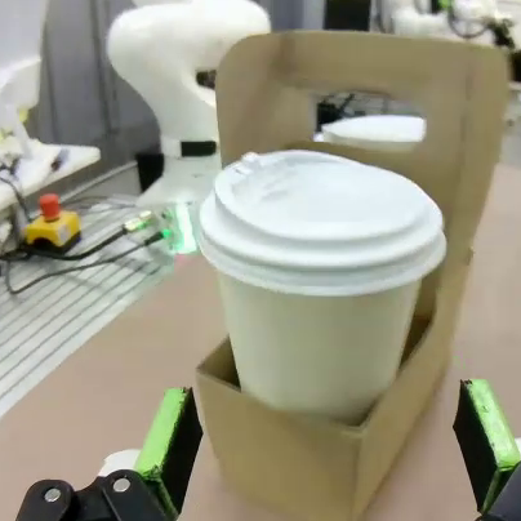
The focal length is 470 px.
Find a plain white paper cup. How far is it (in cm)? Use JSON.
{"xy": [321, 243], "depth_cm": 13.7}
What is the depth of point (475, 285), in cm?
42.6
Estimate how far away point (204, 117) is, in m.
0.66
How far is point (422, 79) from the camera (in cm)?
17.5
